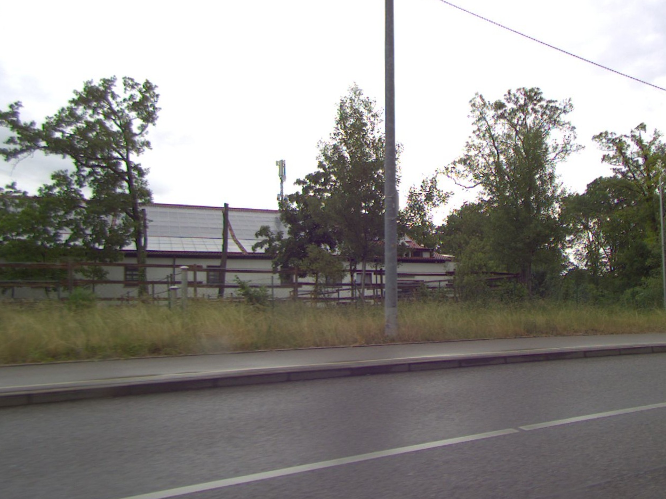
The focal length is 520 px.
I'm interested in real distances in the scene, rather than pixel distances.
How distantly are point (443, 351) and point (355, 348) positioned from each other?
1.75 metres

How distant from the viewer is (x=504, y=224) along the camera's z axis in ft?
67.9

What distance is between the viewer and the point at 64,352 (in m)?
9.05

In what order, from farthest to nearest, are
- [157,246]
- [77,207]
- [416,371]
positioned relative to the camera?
[157,246]
[77,207]
[416,371]

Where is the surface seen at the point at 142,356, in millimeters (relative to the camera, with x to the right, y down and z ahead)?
(-3227, 1751, 9104)

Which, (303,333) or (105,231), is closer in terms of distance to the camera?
(303,333)

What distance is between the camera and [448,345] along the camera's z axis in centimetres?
1033

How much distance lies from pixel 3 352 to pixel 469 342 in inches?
334

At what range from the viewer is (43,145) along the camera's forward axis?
1498 inches

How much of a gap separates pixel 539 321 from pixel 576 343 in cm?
405

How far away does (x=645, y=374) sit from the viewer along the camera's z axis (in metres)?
7.71

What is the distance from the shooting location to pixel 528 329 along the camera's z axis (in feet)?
43.7

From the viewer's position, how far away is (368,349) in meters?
9.81

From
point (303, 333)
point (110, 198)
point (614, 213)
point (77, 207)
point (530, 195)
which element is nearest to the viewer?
point (303, 333)

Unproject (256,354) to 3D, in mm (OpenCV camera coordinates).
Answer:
(-1292, 1744, 9042)

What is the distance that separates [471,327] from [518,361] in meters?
4.06

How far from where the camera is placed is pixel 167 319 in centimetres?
1118

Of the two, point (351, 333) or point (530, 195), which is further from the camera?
point (530, 195)

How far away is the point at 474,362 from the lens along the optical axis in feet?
28.1

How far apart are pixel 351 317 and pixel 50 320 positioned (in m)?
6.12

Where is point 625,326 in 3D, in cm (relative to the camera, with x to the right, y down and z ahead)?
(858, 216, 1474)

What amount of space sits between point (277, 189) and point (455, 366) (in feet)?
198

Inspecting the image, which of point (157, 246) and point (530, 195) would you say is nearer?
point (530, 195)
